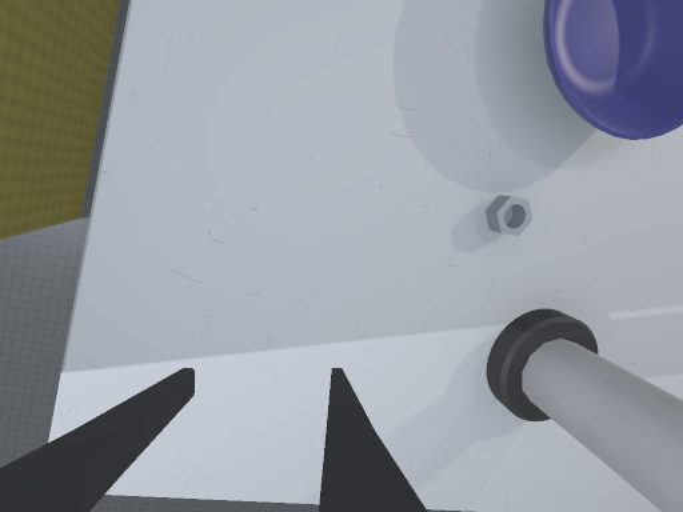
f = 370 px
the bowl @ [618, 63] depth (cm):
26.0
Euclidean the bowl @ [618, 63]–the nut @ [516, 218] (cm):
12.8
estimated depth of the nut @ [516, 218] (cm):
26.6
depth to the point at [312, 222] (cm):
23.8
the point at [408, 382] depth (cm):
28.2
